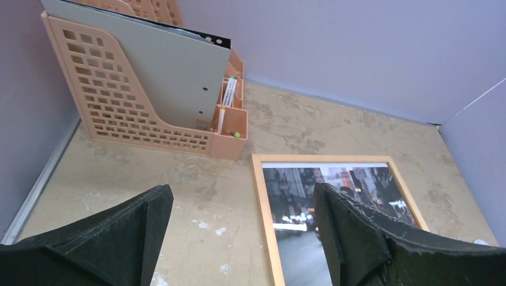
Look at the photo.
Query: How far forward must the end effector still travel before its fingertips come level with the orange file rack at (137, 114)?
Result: 27.9 centimetres
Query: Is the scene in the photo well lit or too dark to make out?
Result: The scene is well lit and easy to make out.
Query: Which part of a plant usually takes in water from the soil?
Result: The roots usually take in water from the soil.
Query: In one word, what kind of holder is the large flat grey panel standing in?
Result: Rack
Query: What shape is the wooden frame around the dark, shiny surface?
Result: The wooden frame is rectangular.
